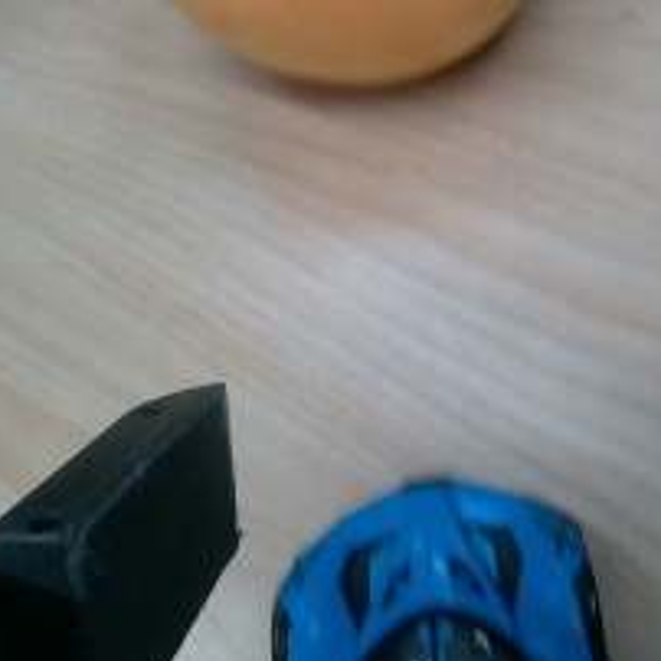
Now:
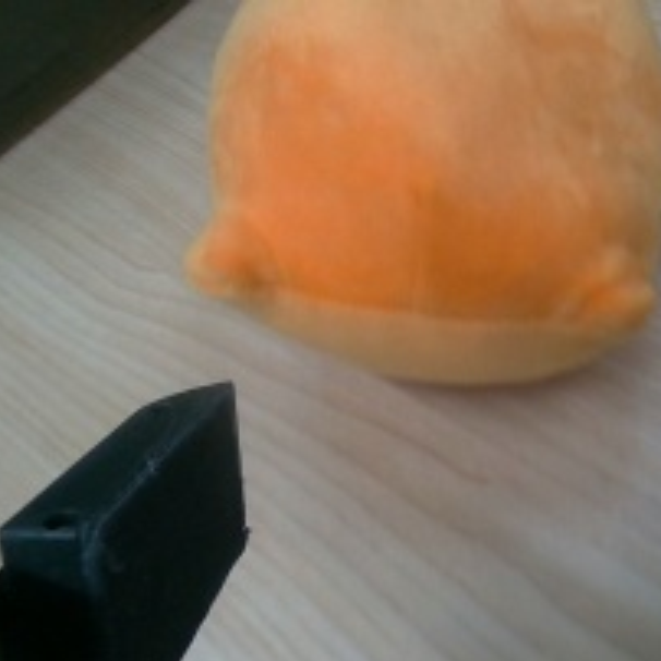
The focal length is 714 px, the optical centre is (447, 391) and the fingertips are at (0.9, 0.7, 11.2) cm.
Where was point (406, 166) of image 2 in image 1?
out of view
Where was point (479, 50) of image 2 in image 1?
out of view
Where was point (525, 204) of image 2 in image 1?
out of view
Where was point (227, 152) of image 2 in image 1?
out of view
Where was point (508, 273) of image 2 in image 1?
out of view
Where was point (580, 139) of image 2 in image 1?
out of view
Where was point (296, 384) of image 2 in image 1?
[218, 118]
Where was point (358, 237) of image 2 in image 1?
out of view
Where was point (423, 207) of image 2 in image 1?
out of view
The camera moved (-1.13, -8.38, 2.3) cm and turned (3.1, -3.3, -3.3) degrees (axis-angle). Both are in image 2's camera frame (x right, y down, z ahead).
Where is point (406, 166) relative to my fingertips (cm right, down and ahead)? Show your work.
In image 1: out of view, so can't triangulate
Depth by eye: about 15.1 cm
Right of the camera = (x - centre x) * depth / focal length = (406 - 447) * 15.1 / 714 = -0.9 cm
Down from the camera = (y - centre y) * depth / focal length = (166 - 391) * 15.1 / 714 = -4.8 cm
From the fingertips = (right, down, depth) - fingertips = (-0.9, -4.8, 15.1) - (0.9, 0.7, 11.2) = (-1.8, -5.5, 3.9) cm
Between the fingers? no
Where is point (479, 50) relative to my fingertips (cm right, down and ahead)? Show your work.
In image 1: out of view, so can't triangulate
Depth by eye: about 15.5 cm
Right of the camera = (x - centre x) * depth / focal length = (479 - 447) * 15.5 / 714 = 0.7 cm
Down from the camera = (y - centre y) * depth / focal length = (50 - 391) * 15.5 / 714 = -7.4 cm
From the fingertips = (right, down, depth) - fingertips = (0.7, -7.4, 15.5) - (0.9, 0.7, 11.2) = (-0.2, -8.1, 4.3) cm
Between the fingers? no
